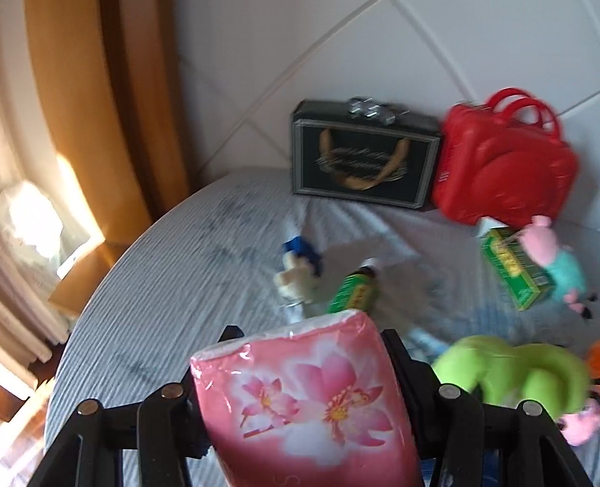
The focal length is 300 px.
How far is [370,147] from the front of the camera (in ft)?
1.667

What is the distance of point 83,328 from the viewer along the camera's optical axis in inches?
14.70

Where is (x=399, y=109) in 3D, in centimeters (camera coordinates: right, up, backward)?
(17.9, 24.9, -48.6)

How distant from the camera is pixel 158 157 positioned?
0.615 m

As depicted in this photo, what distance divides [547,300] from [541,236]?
0.393 ft

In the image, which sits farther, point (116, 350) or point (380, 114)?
point (380, 114)

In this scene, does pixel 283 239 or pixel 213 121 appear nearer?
pixel 283 239

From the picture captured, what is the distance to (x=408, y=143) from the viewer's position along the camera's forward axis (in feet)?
1.586

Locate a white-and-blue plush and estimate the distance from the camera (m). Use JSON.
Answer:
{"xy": [294, 274], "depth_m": 0.407}

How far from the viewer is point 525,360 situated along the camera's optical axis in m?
0.211

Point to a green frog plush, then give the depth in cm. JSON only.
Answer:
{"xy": [517, 371], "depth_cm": 20.0}

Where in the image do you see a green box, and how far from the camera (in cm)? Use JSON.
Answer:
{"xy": [515, 269], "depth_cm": 40.7}

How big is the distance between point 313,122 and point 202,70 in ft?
0.994

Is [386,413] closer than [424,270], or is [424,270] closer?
[386,413]

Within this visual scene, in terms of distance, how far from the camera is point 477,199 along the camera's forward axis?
1.561 feet

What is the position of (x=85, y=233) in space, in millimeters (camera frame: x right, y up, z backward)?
(-767, 47, -865)

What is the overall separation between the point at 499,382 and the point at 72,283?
962 mm

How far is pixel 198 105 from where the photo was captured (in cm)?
62.1

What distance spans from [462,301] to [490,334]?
2.83 inches

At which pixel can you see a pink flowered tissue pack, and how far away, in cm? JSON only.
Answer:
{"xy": [309, 419], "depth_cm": 6.3}

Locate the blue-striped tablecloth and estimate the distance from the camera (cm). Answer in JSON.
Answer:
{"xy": [193, 279], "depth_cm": 45.4}

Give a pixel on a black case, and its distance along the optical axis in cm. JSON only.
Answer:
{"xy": [362, 163], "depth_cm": 53.2}

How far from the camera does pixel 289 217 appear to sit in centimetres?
56.9
